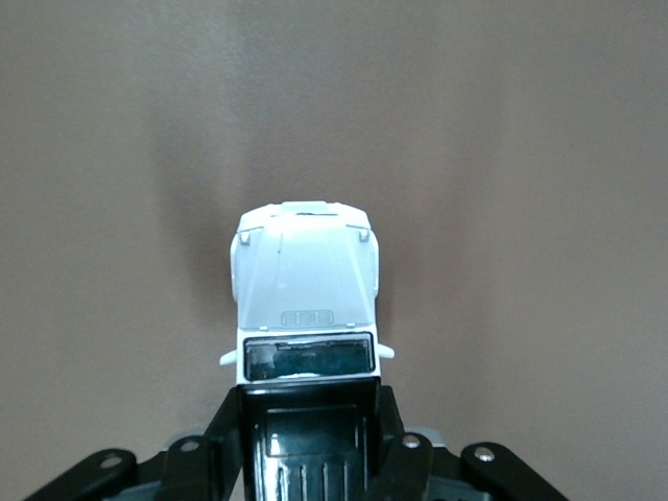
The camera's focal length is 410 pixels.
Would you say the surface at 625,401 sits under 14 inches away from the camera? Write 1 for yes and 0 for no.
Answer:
1
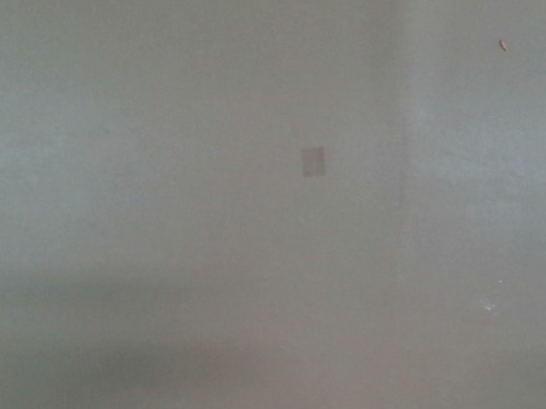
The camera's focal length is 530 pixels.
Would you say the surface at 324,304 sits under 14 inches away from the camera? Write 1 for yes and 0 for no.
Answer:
0
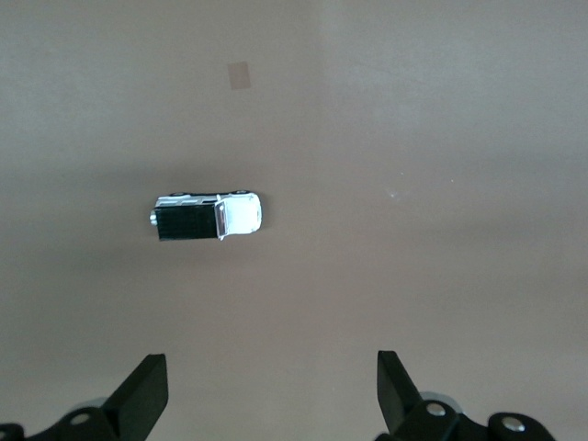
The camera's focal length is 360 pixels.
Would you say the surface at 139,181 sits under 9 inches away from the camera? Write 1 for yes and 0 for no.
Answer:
0
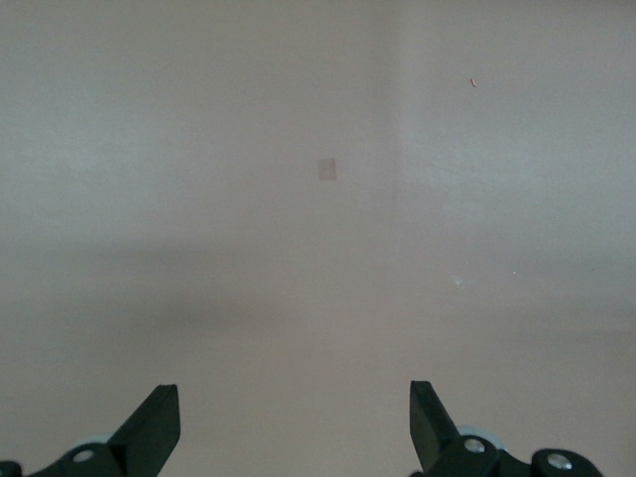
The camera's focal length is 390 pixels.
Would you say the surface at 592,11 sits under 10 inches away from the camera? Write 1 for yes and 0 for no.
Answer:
0
